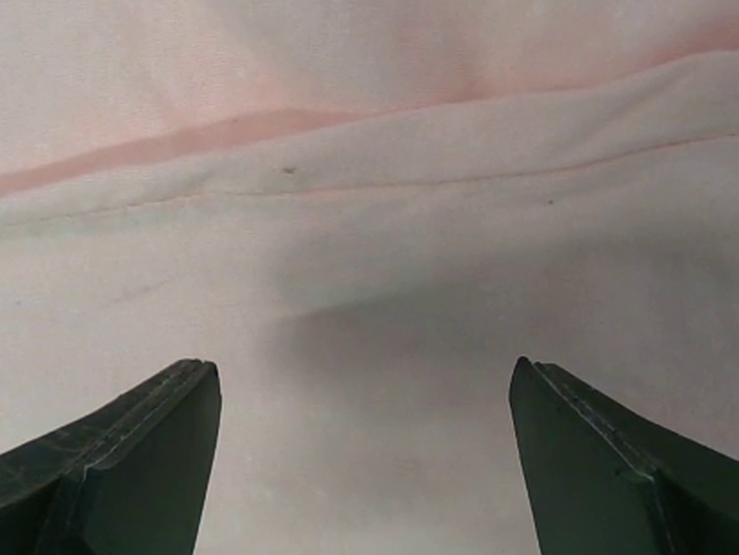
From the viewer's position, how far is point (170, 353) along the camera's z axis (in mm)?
188

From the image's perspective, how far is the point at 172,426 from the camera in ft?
0.38

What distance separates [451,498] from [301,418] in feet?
0.15

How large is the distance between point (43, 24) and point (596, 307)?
14.7 centimetres

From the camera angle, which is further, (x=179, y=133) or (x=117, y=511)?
(x=179, y=133)

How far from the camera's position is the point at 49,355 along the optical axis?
19.7 cm

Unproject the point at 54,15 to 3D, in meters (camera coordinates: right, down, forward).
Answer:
(-0.075, -0.063, 0.167)

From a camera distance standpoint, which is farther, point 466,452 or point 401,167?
point 466,452

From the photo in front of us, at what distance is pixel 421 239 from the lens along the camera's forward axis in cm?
16.4

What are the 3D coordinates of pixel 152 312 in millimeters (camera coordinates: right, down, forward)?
(-57, 9, 186)

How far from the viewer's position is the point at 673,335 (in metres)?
0.16

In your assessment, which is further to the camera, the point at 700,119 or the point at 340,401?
the point at 340,401

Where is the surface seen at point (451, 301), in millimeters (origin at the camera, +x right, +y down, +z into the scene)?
(19, 6, 168)

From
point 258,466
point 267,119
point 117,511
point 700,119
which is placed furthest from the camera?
point 258,466

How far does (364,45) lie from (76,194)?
8.4 centimetres

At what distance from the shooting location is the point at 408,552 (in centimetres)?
19.2

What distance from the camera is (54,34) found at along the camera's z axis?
0.17 meters

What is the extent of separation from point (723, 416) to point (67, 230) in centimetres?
16.8

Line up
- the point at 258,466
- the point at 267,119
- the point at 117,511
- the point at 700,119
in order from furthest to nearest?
the point at 258,466, the point at 267,119, the point at 700,119, the point at 117,511

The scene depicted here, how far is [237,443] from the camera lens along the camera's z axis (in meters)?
0.19

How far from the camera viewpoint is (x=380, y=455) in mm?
184

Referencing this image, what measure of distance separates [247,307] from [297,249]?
21 millimetres
